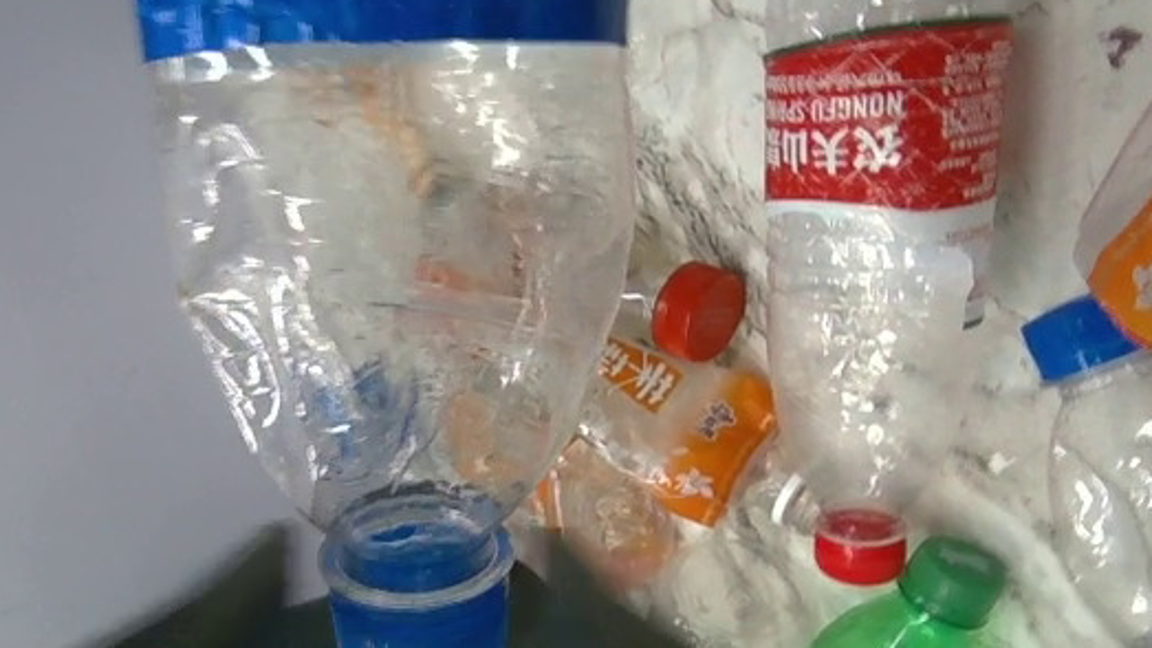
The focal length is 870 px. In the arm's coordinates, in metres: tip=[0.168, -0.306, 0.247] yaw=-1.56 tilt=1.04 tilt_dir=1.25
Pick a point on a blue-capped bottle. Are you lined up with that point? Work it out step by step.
Blue-capped bottle: pixel (388, 73)
Spot straight below the gripper: (1102, 270)
Error right in the picture ≈ 0.011 m (measured in the arm's xy plane; from this camera angle, the point appears left of the landing spot)
Error up in the picture ≈ 0.080 m
Picture right, in the arm's axes = (cos(yaw), sin(yaw)) = (cos(-1.56), sin(-1.56)) = (0.011, -1.000)
Picture up, in the arm's axes = (-sin(yaw), cos(yaw)) = (1.000, 0.011)
Move = error right · picture right + error up · picture up = 0.011 · (0.011, -1.000) + 0.080 · (1.000, 0.011) = (0.080, -0.010) m
Target = tip + move = (0.168, -0.306) + (0.080, -0.010) = (0.248, -0.316) m
Distance to move = √(0.080² + (-0.010)²) = 0.081 m
Lined up (within 0.02 m)? 0.081 ≥ 0.02, so no
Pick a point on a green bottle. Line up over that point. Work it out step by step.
Green bottle: pixel (906, 646)
Spot straight below the gripper: (1102, 270)
Error right in the picture ≈ 0.003 m
Error up in the picture ≈ -0.138 m
Picture right, in the arm's axes = (cos(yaw), sin(yaw)) = (cos(-1.56), sin(-1.56)) = (0.011, -1.000)
Picture up, in the arm's axes = (-sin(yaw), cos(yaw)) = (1.000, 0.011)
Move = error right · picture right + error up · picture up = 0.003 · (0.011, -1.000) + (-0.138) · (1.000, 0.011) = (-0.138, -0.005) m
Target = tip + move = (0.168, -0.306) + (-0.138, -0.005) = (0.030, -0.311) m
Distance to move = √((-0.138)² + (-0.005)²) = 0.138 m
Lined up to begin with (within 0.02 m)? 0.138 ≥ 0.02, so no
